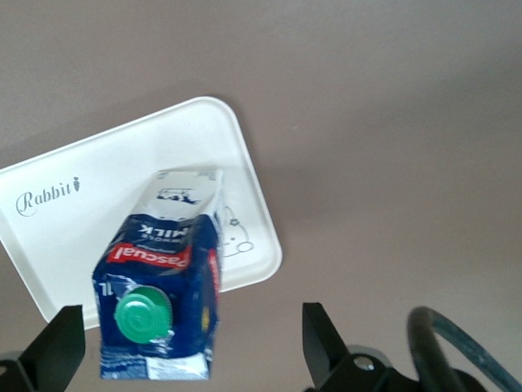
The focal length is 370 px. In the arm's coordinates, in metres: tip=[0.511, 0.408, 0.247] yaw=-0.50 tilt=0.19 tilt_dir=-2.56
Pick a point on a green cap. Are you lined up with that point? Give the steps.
Green cap: at (144, 317)
Spot straight below the gripper: (225, 167)
Error right in the image ≈ -0.035 m
Error up in the image ≈ -0.035 m
Image right, in the arm's axes = (cos(yaw), sin(yaw)) = (cos(-0.50), sin(-0.50)) = (0.878, -0.479)
Image up, in the arm's axes = (-sin(yaw), cos(yaw)) = (0.479, 0.878)
Move = error right · image right + error up · image up = -0.035 · (0.878, -0.479) + (-0.035) · (0.479, 0.878) = (-0.047, -0.014) m
New position = tip + move = (0.511, 0.408) + (-0.047, -0.014) = (0.464, 0.394) m
Length of the move = √((-0.047)² + (-0.014)²) = 0.049 m
Lined up (within 0.02 m)? 0.049 ≥ 0.02, so no
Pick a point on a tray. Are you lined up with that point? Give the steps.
Tray: at (56, 206)
Spot straight below the gripper: (225, 167)
Error right in the image ≈ -0.191 m
Error up in the image ≈ -0.046 m
Image right, in the arm's axes = (cos(yaw), sin(yaw)) = (cos(-0.50), sin(-0.50)) = (0.878, -0.479)
Image up, in the arm's axes = (-sin(yaw), cos(yaw)) = (0.479, 0.878)
Move = error right · image right + error up · image up = -0.191 · (0.878, -0.479) + (-0.046) · (0.479, 0.878) = (-0.190, 0.051) m
New position = tip + move = (0.511, 0.408) + (-0.190, 0.051) = (0.321, 0.459) m
Length of the move = √((-0.190)² + 0.051²) = 0.197 m
Lined up (within 0.02 m)? 0.197 ≥ 0.02, so no
